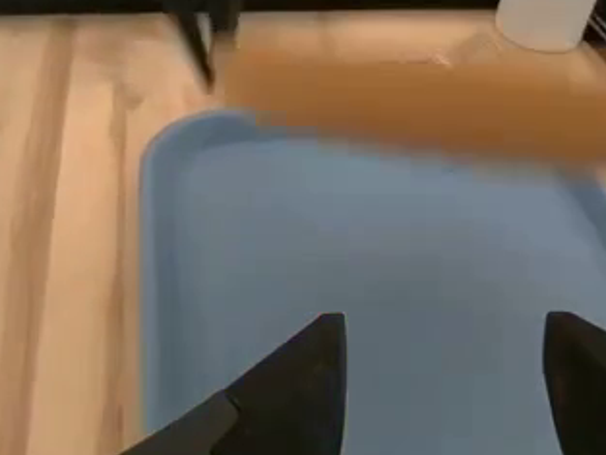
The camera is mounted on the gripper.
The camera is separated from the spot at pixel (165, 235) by forty-three centimetres.
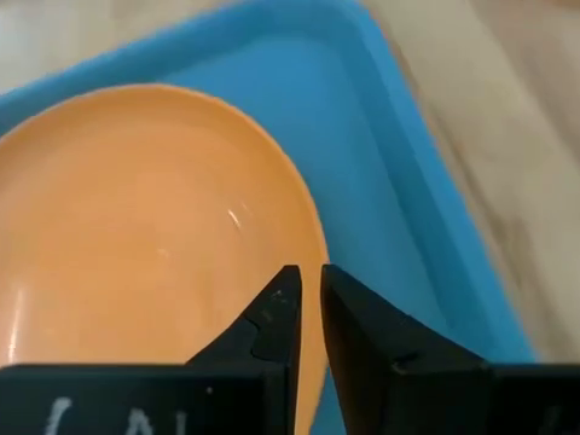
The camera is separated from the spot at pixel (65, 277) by twenty-one centimetres.
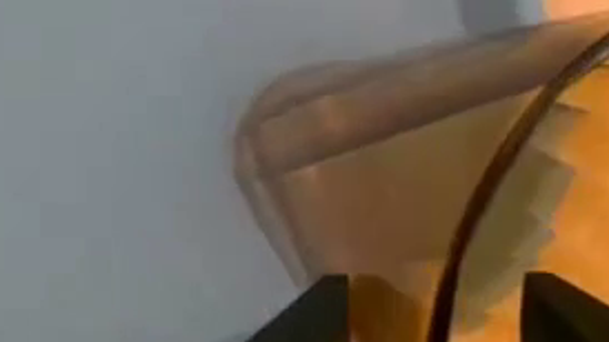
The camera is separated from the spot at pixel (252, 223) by twenty-four centimetres.
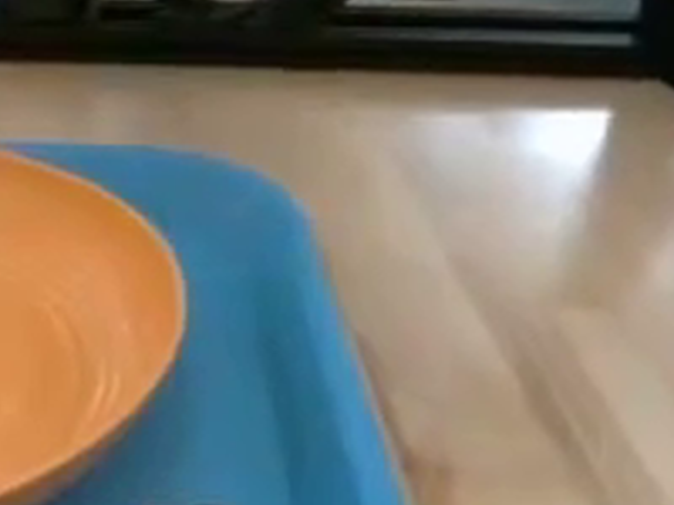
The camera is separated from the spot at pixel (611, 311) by forty-three centimetres.
